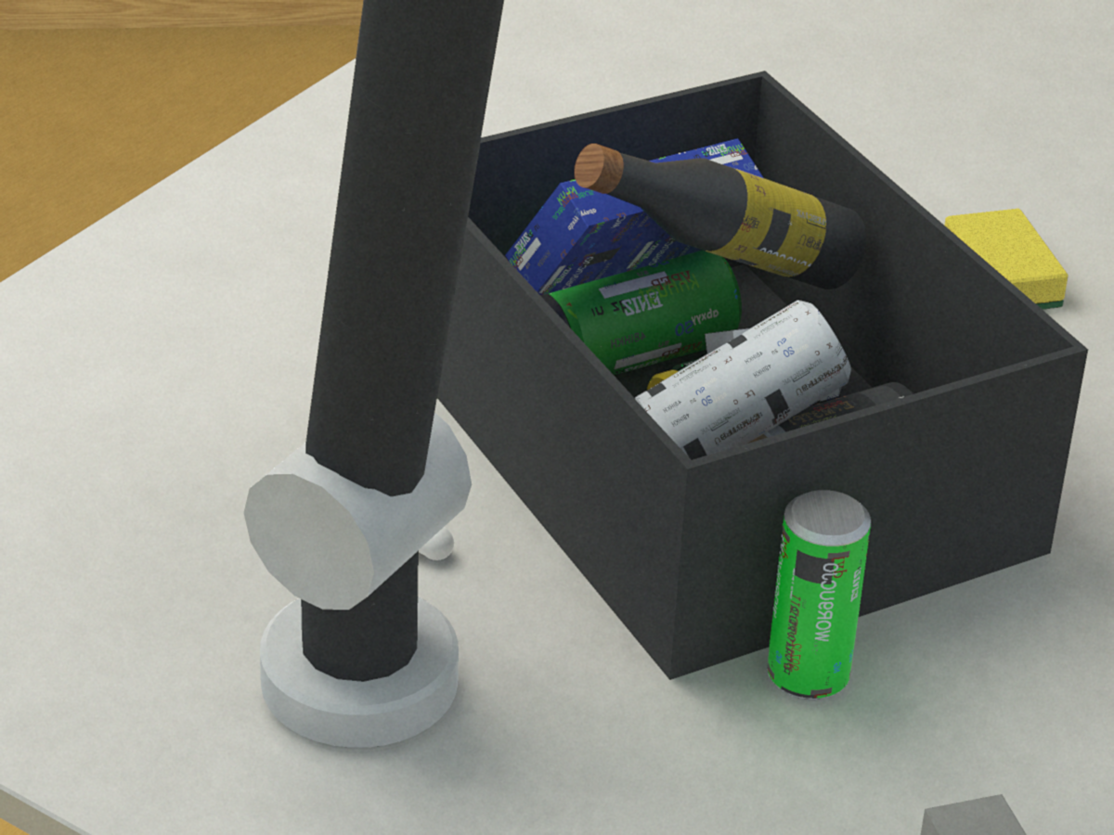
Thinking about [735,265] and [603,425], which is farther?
[735,265]

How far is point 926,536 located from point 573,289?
0.333 m

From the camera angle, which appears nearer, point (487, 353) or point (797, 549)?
point (797, 549)

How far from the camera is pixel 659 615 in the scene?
1.767 m

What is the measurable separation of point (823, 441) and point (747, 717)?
0.183 metres

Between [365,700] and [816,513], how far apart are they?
29.9 centimetres

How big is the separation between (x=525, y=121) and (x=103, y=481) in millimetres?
586

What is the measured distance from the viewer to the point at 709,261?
2033mm

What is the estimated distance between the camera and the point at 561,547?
188.1cm

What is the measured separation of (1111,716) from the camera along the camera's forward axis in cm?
176.7

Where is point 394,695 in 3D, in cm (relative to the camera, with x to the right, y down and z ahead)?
(-10.0, 17.0, 170.5)

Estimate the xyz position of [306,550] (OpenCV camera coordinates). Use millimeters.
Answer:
(-148, 79, 1644)

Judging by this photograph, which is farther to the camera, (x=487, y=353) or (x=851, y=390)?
(x=851, y=390)

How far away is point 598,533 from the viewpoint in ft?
5.970

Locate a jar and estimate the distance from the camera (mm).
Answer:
[750, 383], 1843 mm

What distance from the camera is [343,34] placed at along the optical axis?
4.357m

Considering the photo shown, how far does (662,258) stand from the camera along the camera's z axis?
6.602 ft

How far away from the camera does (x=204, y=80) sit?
4.225 m
